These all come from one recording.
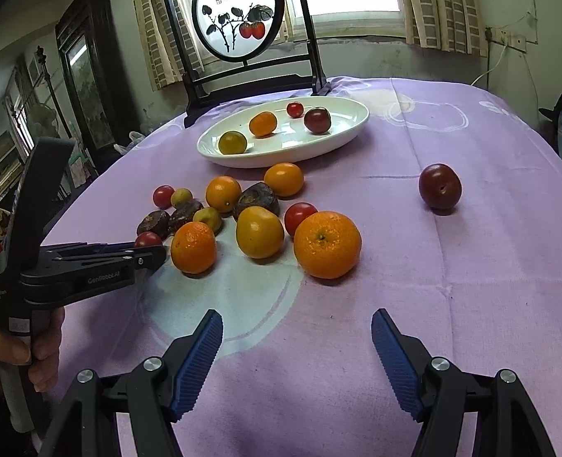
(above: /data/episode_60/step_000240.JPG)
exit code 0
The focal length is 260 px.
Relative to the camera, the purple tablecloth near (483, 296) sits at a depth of 0.13 metres.
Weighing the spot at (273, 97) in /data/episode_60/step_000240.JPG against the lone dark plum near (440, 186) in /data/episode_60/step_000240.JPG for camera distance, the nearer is the lone dark plum near (440, 186) in /data/episode_60/step_000240.JPG.
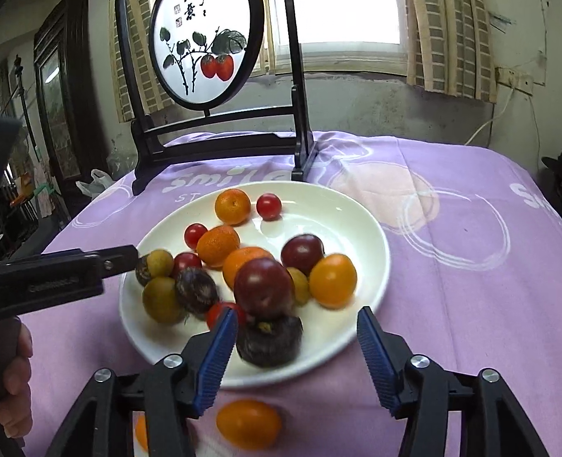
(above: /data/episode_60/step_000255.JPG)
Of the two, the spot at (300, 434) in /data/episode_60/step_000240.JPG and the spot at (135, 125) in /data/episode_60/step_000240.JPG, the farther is the spot at (135, 125) in /data/episode_60/step_000240.JPG.
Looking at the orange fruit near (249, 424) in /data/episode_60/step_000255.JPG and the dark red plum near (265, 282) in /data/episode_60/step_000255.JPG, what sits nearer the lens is the orange fruit.
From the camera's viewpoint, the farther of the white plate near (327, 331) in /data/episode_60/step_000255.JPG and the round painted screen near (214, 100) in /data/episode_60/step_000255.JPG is the round painted screen.
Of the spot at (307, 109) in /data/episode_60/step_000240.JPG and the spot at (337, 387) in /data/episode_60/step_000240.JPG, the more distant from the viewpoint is the spot at (307, 109) in /data/episode_60/step_000240.JPG.
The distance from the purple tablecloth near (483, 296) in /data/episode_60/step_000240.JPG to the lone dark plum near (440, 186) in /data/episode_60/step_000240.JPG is 0.10 metres.
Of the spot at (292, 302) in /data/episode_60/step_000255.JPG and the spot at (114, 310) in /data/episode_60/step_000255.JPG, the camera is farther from the spot at (114, 310) in /data/episode_60/step_000255.JPG.
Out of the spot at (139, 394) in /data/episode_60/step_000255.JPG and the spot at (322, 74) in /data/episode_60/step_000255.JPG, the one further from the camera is the spot at (322, 74) in /data/episode_60/step_000255.JPG.
